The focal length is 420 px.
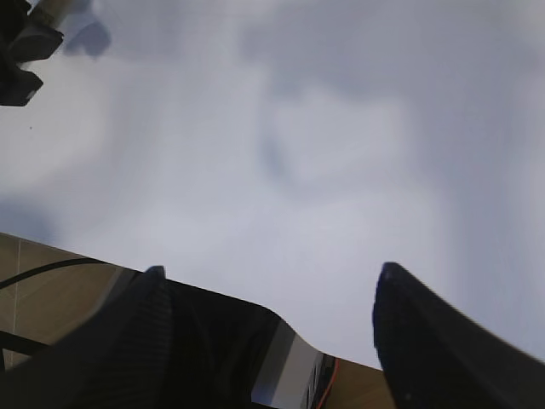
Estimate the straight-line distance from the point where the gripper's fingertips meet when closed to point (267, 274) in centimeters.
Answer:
21.4

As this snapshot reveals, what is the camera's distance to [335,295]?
1.064 ft

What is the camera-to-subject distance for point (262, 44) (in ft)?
0.976

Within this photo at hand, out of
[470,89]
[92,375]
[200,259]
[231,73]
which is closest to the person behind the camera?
[92,375]

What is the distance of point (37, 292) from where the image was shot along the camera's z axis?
110.4cm

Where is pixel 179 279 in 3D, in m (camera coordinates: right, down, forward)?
(-0.079, 0.075, 0.346)

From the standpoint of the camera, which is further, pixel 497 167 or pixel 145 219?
pixel 145 219

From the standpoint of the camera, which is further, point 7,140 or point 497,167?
point 7,140

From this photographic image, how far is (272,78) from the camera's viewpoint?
11.84 inches

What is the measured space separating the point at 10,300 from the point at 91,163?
1.007 m

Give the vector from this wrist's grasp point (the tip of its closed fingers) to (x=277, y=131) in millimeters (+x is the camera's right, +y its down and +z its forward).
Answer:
(3, -68, 187)

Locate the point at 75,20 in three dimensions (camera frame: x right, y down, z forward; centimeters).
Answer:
(-15.1, -12.8, 31.9)

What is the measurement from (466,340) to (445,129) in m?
0.233

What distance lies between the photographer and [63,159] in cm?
34.5

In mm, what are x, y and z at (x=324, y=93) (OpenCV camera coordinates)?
(36, -68, 296)

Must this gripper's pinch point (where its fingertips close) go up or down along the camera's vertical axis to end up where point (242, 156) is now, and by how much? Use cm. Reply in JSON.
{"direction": "up", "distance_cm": 5.0}

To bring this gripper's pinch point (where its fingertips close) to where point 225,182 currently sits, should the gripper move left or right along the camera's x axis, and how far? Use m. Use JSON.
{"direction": "left", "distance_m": 0.037}

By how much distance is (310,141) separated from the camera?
0.305m

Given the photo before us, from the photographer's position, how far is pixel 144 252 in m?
0.347

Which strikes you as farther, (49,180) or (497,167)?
(49,180)

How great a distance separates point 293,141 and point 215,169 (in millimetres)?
64

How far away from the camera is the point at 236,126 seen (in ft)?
1.026

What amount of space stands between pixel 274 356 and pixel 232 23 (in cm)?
57.8

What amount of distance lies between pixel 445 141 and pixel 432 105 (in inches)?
1.03

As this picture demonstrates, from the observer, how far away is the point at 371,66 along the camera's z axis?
287 millimetres

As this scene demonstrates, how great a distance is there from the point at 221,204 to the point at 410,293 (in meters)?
0.241

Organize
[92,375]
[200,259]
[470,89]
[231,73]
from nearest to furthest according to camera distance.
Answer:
[92,375]
[470,89]
[231,73]
[200,259]
